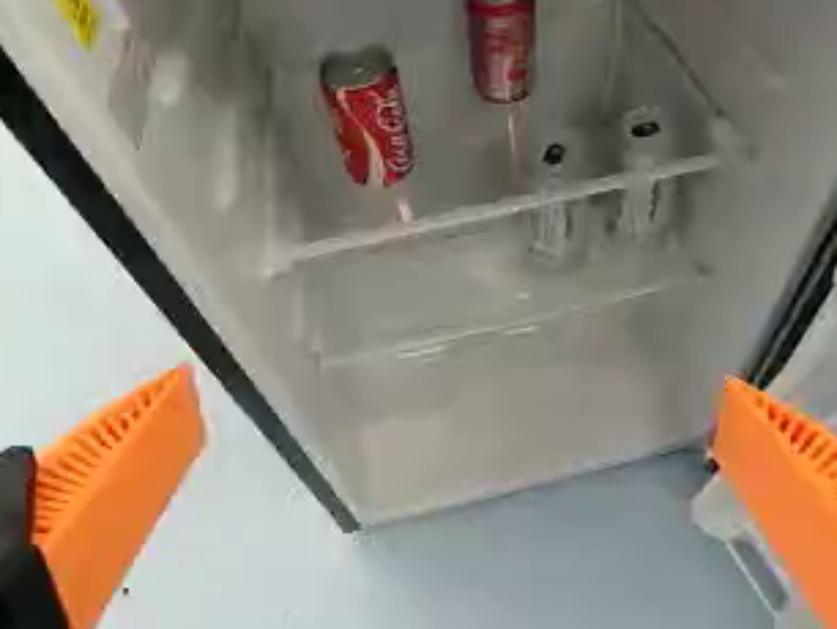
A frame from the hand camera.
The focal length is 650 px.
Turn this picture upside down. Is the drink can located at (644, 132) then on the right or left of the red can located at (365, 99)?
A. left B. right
A
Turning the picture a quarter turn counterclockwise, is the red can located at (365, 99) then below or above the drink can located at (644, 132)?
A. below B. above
A
